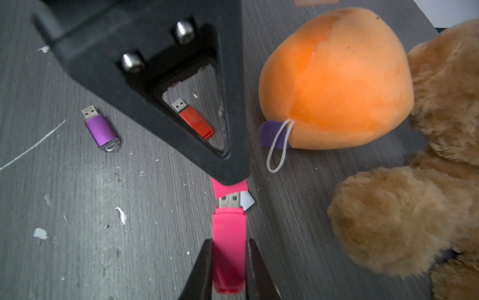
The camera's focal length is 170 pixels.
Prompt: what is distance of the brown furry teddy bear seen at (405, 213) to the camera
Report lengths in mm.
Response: 103

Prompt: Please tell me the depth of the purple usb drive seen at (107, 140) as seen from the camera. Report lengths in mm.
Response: 161

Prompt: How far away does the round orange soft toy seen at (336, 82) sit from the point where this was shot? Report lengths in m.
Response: 0.111

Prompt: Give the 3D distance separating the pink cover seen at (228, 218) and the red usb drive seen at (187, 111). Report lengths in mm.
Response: 125

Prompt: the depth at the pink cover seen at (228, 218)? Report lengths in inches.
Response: 3.5

